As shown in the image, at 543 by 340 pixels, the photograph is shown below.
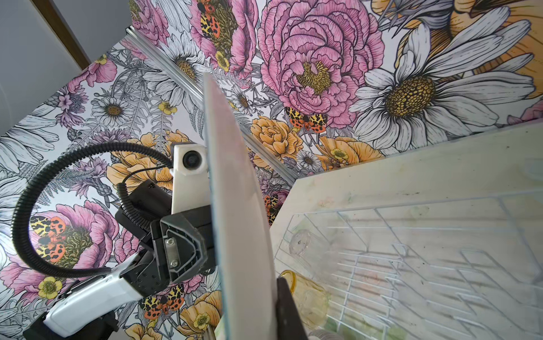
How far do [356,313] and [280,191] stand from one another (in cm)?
67.2

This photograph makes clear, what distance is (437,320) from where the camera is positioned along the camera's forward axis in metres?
0.272

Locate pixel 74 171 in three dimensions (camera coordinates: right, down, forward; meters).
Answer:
(-0.676, -0.030, 0.668)

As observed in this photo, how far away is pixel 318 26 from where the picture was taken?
16.30 inches

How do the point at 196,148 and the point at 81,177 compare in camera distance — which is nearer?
the point at 196,148

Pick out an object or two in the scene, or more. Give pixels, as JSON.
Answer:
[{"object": "clear tumbler", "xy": [300, 244]}]

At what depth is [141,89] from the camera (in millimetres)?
783

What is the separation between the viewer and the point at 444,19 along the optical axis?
12.04 inches

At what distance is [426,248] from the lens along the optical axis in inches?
13.21

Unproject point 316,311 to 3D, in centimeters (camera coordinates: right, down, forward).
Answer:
(10.7, 26.1, 40.4)

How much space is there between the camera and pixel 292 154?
874 mm

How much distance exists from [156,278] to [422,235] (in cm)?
46.3

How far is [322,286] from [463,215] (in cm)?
30.6

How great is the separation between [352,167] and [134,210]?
619 mm

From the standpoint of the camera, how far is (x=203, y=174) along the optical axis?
235 millimetres

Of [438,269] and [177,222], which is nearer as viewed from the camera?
[177,222]

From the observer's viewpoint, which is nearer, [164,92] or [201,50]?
[201,50]

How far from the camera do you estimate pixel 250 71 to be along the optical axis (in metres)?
0.626
